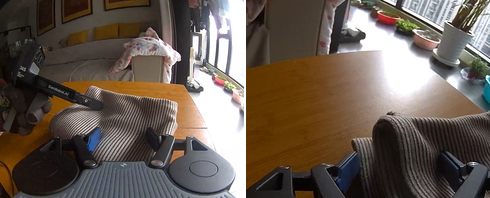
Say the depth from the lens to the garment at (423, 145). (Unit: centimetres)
13 cm
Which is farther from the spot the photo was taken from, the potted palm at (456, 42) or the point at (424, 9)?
the point at (424, 9)
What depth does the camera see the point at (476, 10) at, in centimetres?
150 cm
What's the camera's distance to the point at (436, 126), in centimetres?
14 cm
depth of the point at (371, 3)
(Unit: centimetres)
307 cm
